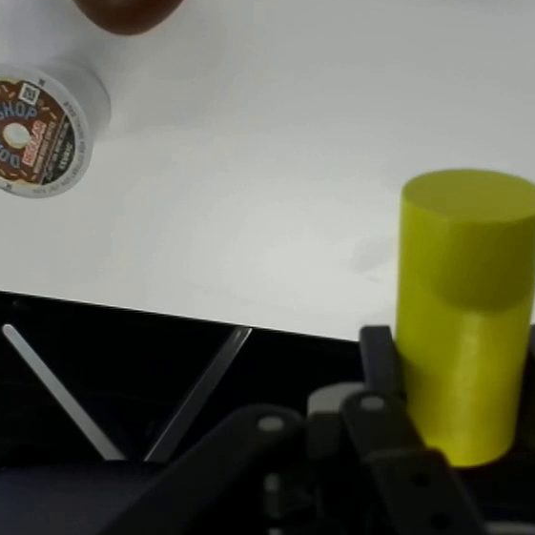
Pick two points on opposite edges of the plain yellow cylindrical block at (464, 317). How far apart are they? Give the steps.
True size ~ 2.7 cm
Edge pixels: (395, 307), (529, 327)
Size in pixels = sqrt((529 - 395)**2 + (327 - 307)**2) = 135 px
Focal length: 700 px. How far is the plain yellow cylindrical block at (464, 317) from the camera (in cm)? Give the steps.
Depth = focal length * true size / size in pixels = 700 * 2.7 / 135 = 14.0 cm
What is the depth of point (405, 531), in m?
0.087
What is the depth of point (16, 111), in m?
0.246
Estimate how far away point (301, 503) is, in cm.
11.8
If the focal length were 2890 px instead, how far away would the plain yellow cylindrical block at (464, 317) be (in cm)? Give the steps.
Depth = focal length * true size / size in pixels = 2890 * 2.7 / 135 = 57.8 cm
